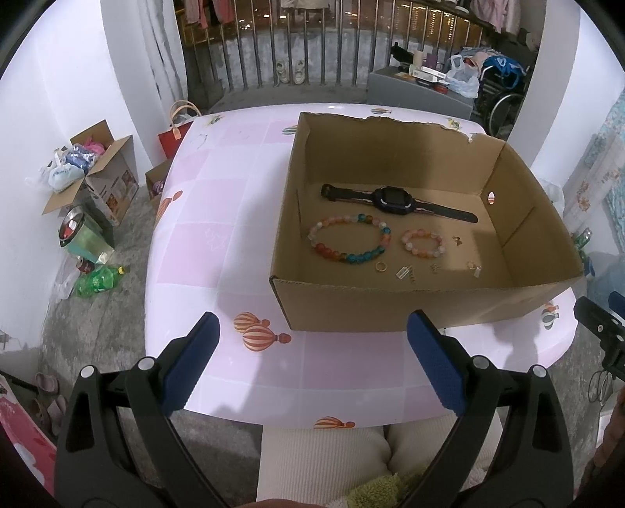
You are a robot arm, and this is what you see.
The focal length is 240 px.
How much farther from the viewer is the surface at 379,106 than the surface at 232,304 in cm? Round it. Around 25 cm.
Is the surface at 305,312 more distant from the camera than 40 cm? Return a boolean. False
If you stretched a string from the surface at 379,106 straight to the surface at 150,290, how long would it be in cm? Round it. Around 59 cm.
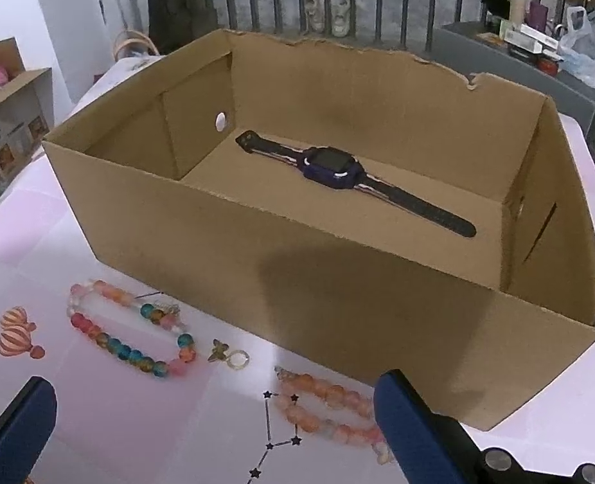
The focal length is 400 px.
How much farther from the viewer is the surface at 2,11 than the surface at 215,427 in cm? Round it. Around 67 cm.
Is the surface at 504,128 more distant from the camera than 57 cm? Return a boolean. False
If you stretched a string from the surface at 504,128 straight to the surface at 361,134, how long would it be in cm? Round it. Around 13 cm.
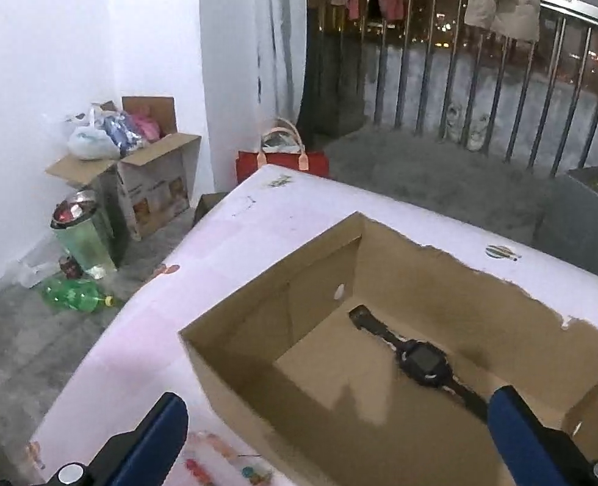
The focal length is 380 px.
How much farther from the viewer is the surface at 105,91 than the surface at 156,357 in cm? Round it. Around 100 cm.
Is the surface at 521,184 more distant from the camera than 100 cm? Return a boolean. True
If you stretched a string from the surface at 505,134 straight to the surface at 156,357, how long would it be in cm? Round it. Around 221 cm.
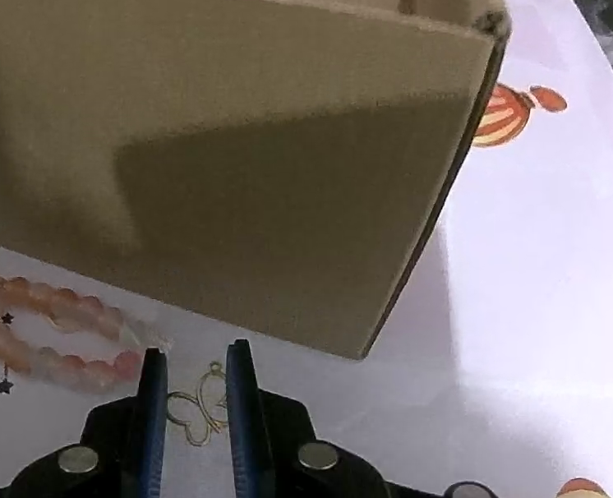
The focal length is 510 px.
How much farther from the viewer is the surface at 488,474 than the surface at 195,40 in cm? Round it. Around 6 cm.
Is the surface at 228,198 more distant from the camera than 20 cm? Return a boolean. False
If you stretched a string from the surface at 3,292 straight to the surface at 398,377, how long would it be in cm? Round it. Around 14 cm.
